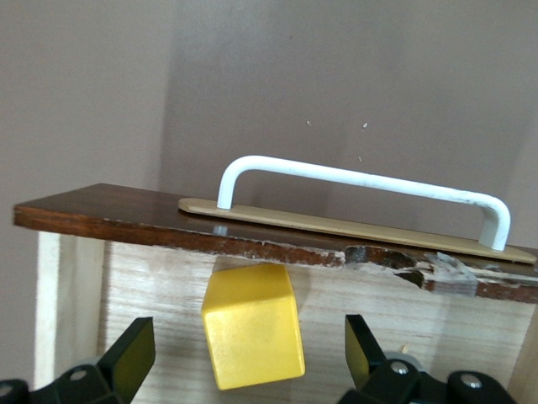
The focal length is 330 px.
<question>To widen the gap between the white handle and the yellow block @ (249, 307) by moving only the yellow block @ (249, 307), should it be shoved left or right in the image?
[a] right [b] left</question>
<answer>[b] left</answer>
<question>Scanning the image right to left, which of the white handle or the yellow block @ (249, 307) would the arm reach last?
[a] the yellow block [b] the white handle</question>
<answer>[a] the yellow block</answer>
